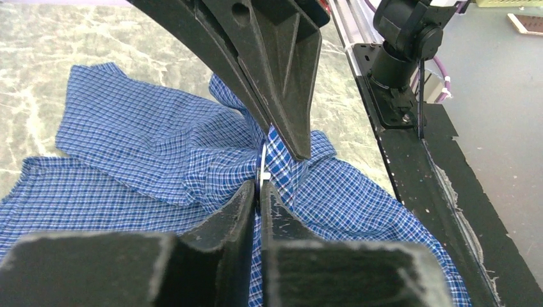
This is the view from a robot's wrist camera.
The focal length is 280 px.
Prompt: Which way must you shift to be aligned with the cloth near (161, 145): left or right?
A. right B. left
Response: B.

Prompt: if the hand moves 10 in straight ahead, does it still fall short of the cloth
A. Yes B. No
Response: B.

